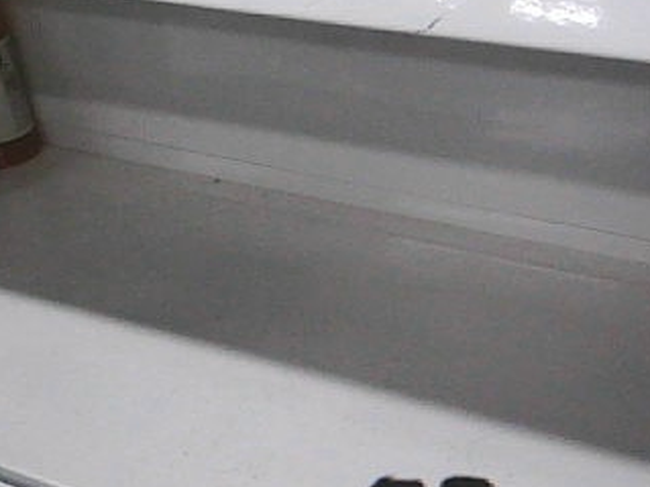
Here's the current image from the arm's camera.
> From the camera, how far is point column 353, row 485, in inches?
20.3
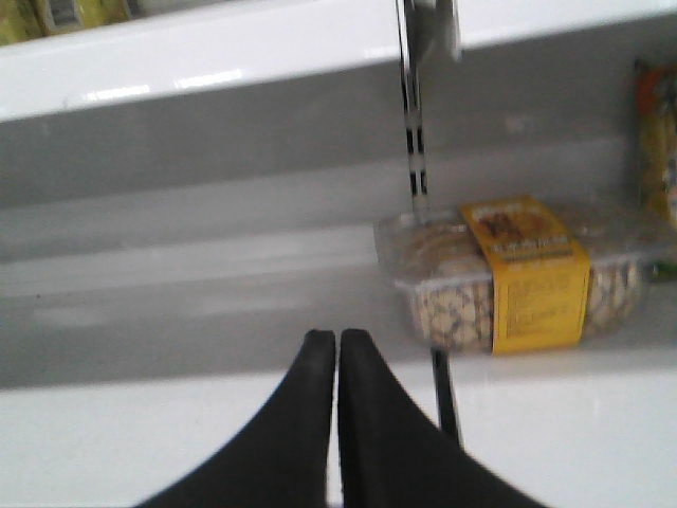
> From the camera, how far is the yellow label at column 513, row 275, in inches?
15.9
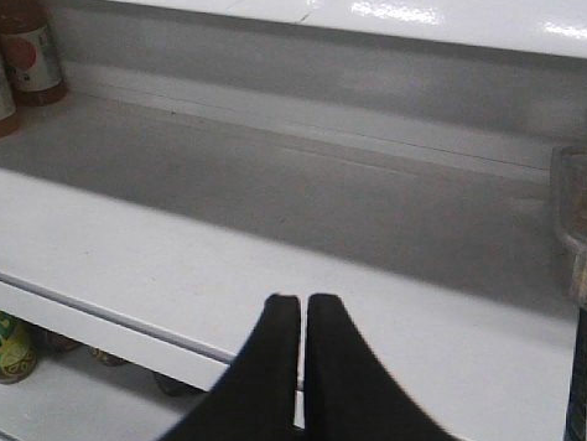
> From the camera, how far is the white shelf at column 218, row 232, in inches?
23.8
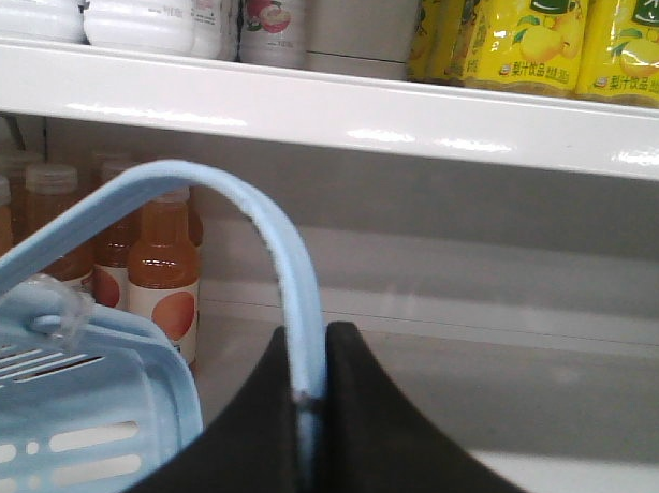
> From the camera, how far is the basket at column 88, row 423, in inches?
9.9
